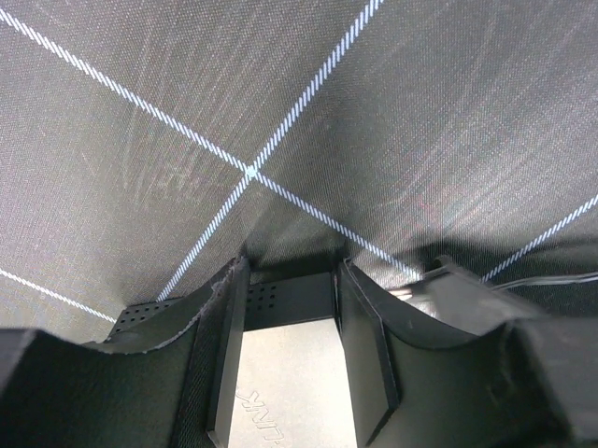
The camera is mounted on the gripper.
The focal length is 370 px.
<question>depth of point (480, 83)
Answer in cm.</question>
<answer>10.9 centimetres</answer>
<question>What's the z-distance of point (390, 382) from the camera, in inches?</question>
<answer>2.8 inches</answer>
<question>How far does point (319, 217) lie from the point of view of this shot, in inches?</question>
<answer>5.4 inches</answer>
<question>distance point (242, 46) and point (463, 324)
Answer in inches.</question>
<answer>4.8 inches</answer>
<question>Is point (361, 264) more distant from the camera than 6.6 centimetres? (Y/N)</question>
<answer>Y</answer>
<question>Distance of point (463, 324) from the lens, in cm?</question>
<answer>13.6 centimetres</answer>
